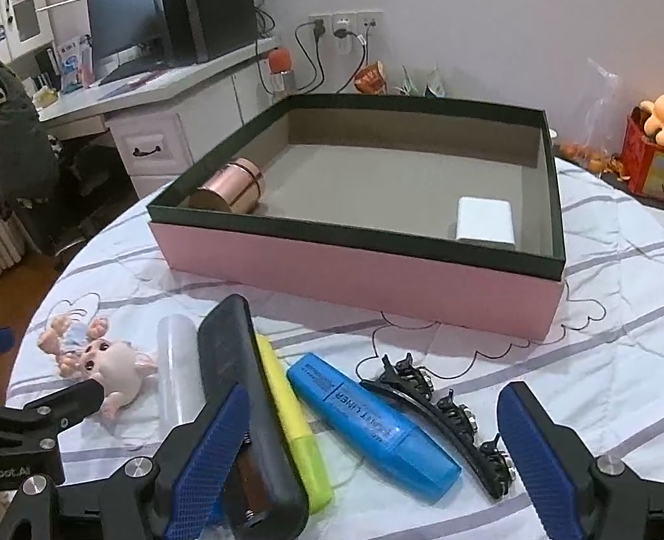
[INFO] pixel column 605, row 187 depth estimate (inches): 12.4
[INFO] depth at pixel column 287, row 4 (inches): 43.6
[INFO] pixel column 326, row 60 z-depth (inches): 46.4
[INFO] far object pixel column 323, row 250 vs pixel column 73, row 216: pixel column 73, row 216
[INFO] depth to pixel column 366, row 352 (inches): 8.7
